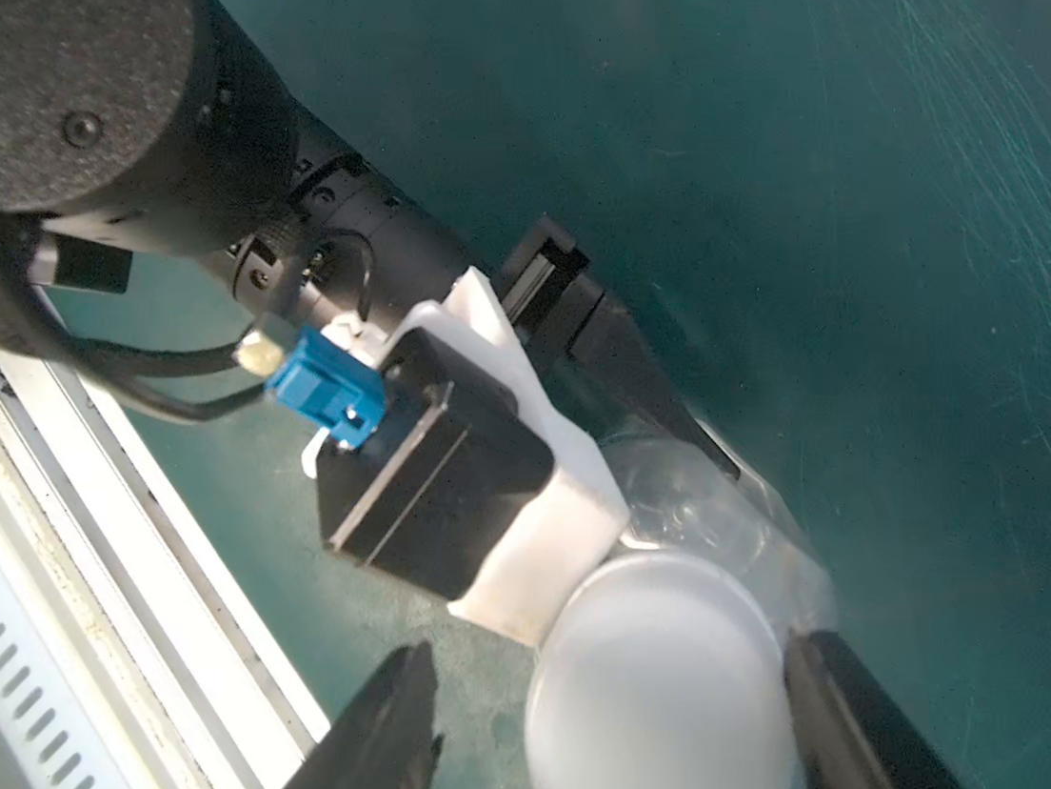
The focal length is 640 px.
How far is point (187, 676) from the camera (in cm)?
28.3
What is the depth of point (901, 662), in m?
0.241
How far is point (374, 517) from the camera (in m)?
0.111
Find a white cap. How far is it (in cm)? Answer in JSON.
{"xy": [661, 755], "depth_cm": 9.5}
